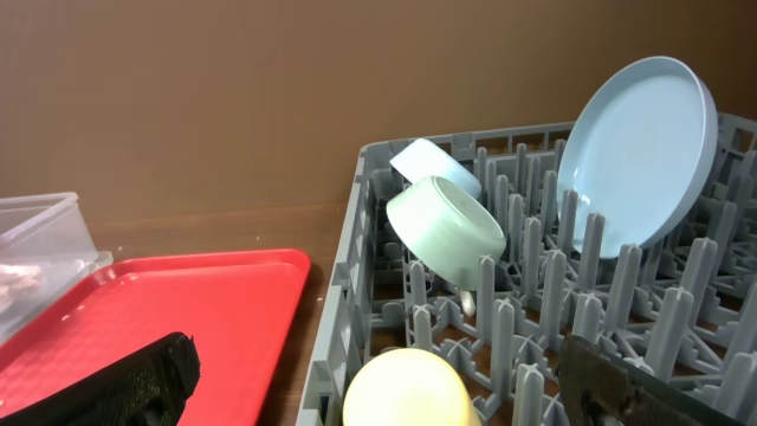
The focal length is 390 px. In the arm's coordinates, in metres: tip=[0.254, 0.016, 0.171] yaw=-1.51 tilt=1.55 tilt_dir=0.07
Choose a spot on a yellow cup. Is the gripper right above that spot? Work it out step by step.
Yellow cup: at (406, 392)
Spot straight below the gripper: below the picture
Offset right in the picture ≈ 0.005 m
Offset up in the picture ≈ 0.053 m
Picture right, in the arm's axes = (cos(yaw), sin(yaw)) = (cos(-1.51), sin(-1.51)) = (0.061, -0.998)
Picture up, in the arm's axes = (-sin(yaw), cos(yaw)) = (0.998, 0.061)
Move = offset right * picture right + offset up * picture up = 0.005 * (0.061, -0.998) + 0.053 * (0.998, 0.061) = (0.053, -0.002) m
Target = tip + move = (0.254, 0.016) + (0.053, -0.002) = (0.307, 0.014) m
Distance to move = sqrt(0.053^2 + (-0.002)^2) = 0.053 m
Lined up (within 0.02 m)? 0.053 >= 0.02, so no
